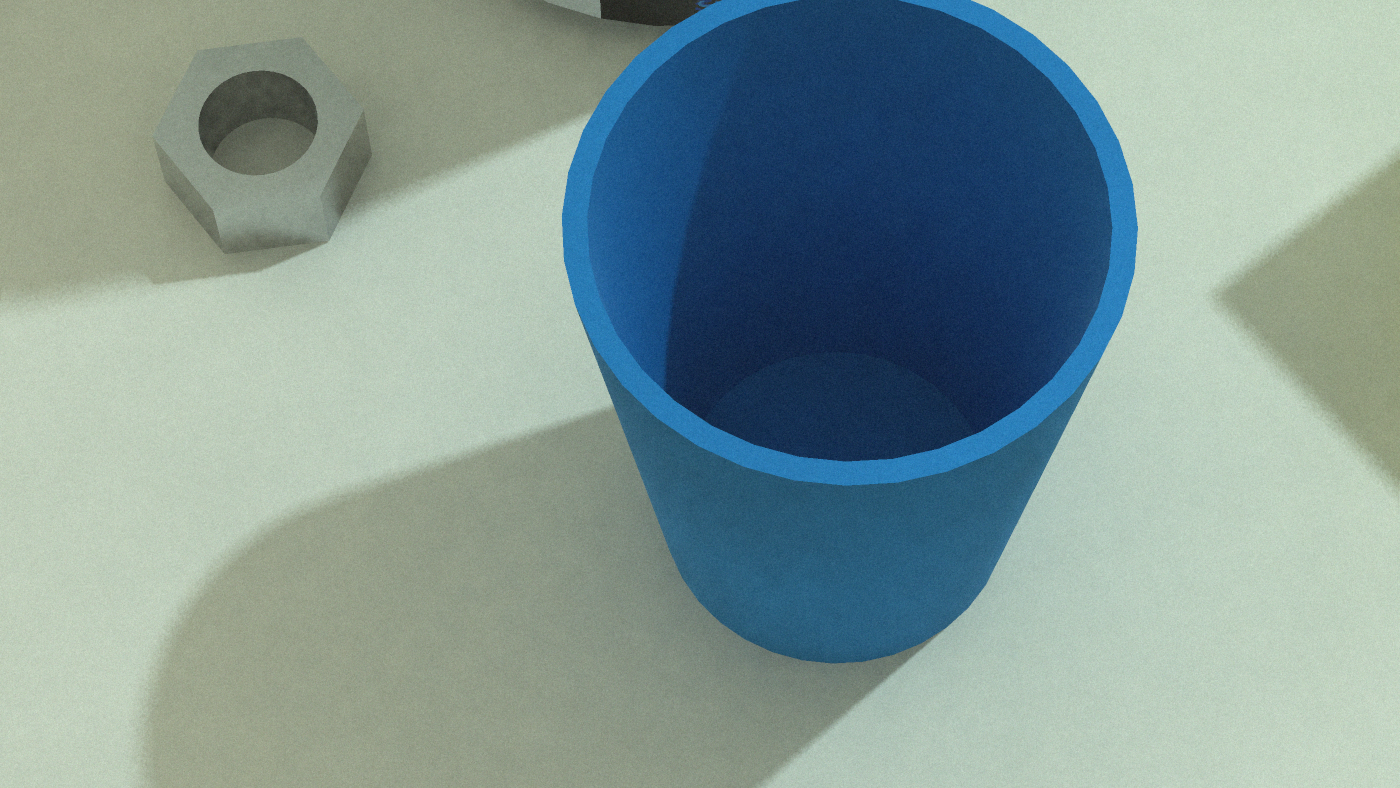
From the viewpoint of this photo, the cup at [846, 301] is 20.9 inches away.
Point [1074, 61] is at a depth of 22.2 inches.
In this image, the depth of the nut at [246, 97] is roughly 21.9 inches.
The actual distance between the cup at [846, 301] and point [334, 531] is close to 3.0 inches.
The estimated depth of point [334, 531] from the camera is 21.1 inches.
